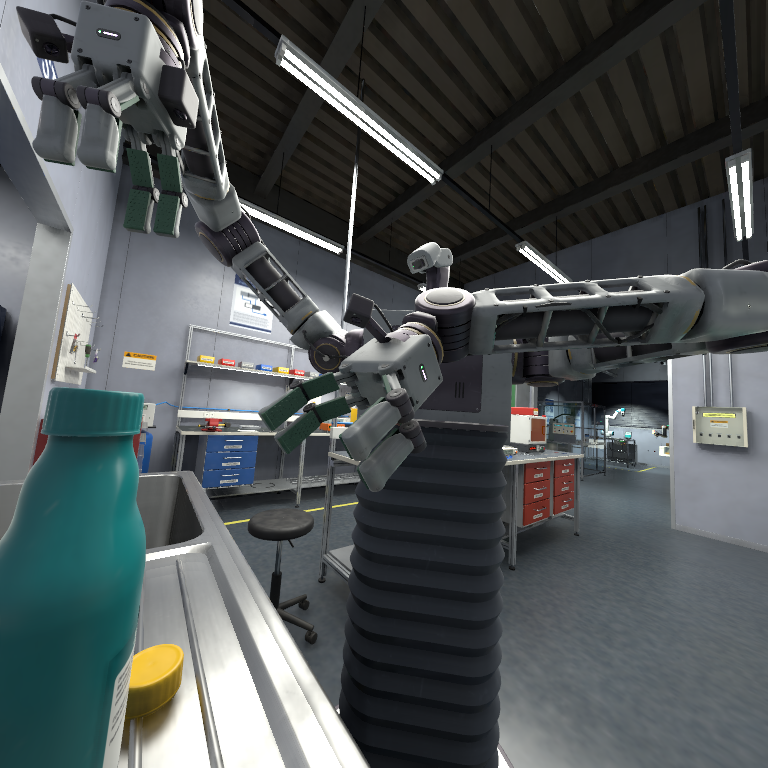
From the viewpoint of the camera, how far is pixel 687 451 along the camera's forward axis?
11.659ft

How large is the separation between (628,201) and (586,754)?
5211 millimetres

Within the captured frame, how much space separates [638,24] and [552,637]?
12.921ft

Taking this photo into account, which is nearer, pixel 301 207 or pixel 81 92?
pixel 81 92

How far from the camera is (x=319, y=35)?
2333 millimetres

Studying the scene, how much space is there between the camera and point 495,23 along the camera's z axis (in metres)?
2.235

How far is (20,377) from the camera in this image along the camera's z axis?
5.342 ft

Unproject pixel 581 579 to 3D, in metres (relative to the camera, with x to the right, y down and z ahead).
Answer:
(1.490, 1.475, 2.242)

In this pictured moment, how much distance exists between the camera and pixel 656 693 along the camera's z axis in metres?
1.310

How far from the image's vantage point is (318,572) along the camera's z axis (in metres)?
2.086

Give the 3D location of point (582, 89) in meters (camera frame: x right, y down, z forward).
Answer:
(1.722, -2.555, 2.579)

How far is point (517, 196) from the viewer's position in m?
3.854

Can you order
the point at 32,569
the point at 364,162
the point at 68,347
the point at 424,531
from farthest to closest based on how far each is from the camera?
1. the point at 364,162
2. the point at 68,347
3. the point at 424,531
4. the point at 32,569

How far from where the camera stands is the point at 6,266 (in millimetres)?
2553

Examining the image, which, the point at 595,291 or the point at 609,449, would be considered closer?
the point at 595,291

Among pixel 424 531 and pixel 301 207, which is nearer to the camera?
pixel 424 531

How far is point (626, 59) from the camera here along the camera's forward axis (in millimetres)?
2357

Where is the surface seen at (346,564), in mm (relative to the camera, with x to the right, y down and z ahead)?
(-232, 1118, 1841)

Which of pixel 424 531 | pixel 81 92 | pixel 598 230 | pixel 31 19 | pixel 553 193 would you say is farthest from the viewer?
pixel 598 230

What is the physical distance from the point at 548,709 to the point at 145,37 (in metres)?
2.071

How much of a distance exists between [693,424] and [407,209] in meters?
4.278

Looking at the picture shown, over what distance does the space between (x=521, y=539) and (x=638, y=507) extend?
291.8 cm

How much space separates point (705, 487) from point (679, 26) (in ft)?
13.987
